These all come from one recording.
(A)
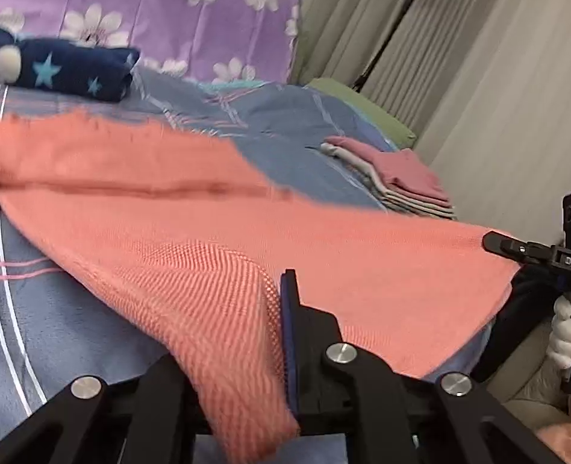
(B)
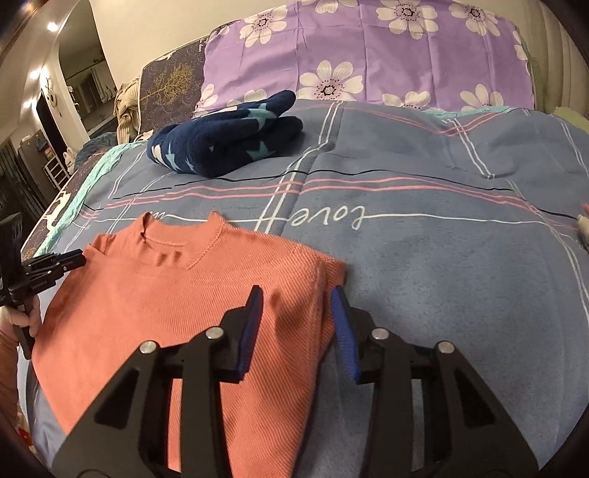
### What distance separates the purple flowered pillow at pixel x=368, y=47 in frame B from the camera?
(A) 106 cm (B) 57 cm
(B)

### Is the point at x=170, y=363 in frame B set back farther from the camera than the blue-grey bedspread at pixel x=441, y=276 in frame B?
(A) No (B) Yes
(A)

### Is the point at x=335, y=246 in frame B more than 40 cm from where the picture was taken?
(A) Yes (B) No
(B)

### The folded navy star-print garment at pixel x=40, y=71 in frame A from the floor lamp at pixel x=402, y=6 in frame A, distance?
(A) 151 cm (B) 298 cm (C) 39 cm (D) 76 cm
(A)

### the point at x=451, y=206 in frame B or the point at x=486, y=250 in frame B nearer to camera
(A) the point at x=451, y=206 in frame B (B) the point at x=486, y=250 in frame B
(B)

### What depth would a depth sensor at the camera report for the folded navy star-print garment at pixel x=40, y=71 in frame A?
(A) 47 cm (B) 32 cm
(A)

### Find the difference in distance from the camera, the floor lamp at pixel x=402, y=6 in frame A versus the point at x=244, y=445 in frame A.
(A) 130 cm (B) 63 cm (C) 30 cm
(A)

